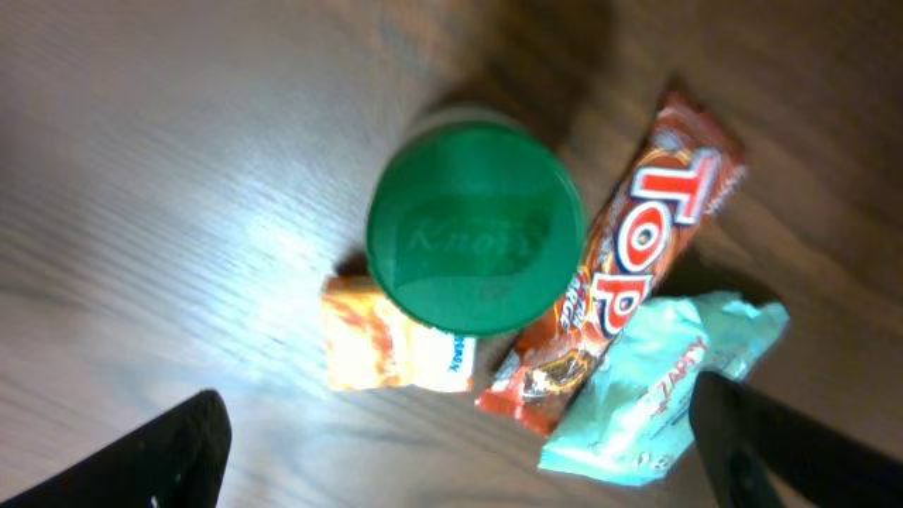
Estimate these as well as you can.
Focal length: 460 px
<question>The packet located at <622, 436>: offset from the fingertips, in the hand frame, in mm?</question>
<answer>86 millimeters to the right, 105 millimeters down and 95 millimeters forward</answer>
